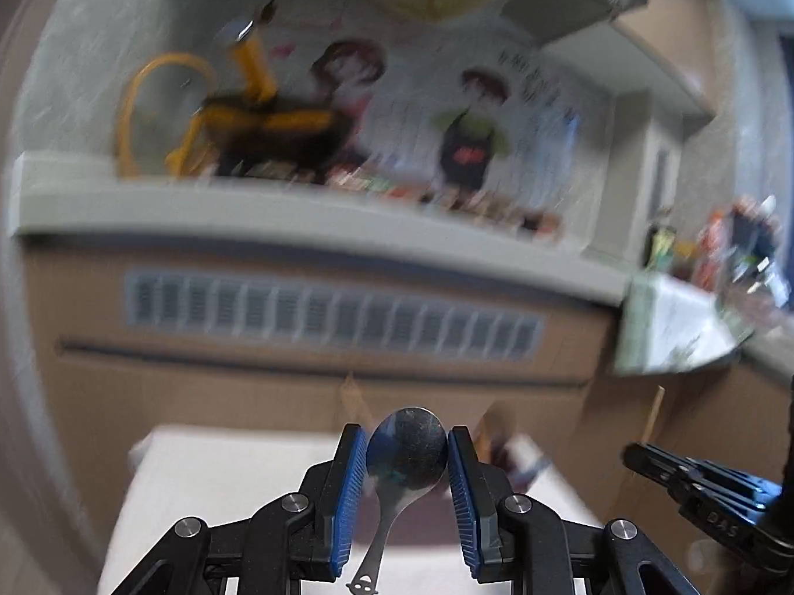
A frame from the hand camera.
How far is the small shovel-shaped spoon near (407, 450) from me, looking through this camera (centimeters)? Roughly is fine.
13 cm
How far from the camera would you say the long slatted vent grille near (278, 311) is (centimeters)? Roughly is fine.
41 cm
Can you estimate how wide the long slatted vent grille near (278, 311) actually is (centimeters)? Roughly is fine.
8 cm
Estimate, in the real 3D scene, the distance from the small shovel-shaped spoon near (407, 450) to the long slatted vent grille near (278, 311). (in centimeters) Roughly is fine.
33 cm
